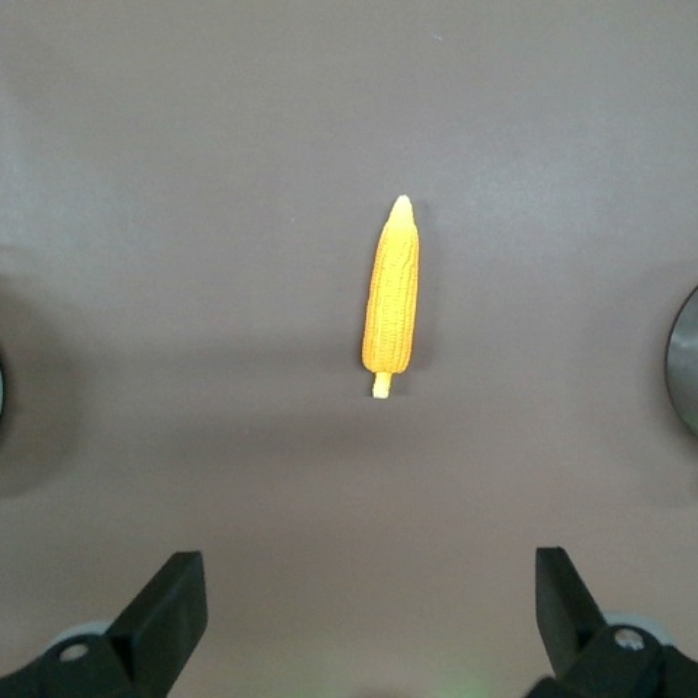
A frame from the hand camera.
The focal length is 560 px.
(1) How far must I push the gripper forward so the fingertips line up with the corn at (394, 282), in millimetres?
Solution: 416 mm.
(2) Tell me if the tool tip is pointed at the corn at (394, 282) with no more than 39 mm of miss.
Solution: No.
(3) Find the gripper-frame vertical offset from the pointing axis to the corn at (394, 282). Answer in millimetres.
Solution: 81 mm up.
